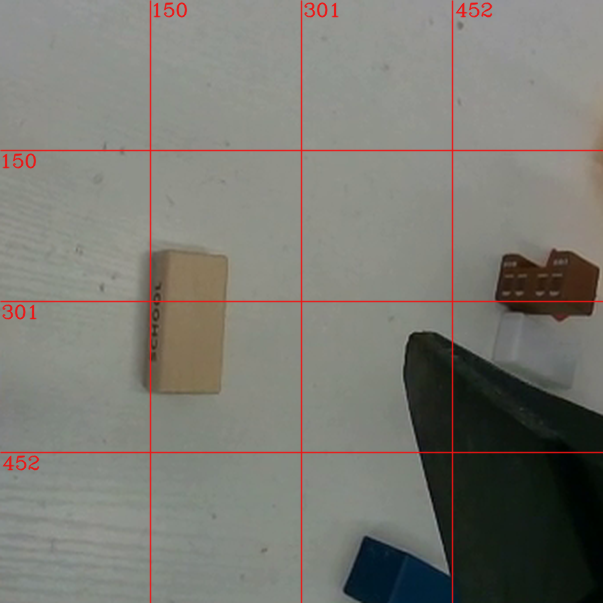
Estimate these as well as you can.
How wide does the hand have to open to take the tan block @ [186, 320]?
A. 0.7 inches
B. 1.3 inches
B. 1.3 inches
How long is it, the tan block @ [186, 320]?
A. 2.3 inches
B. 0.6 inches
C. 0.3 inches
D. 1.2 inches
A. 2.3 inches
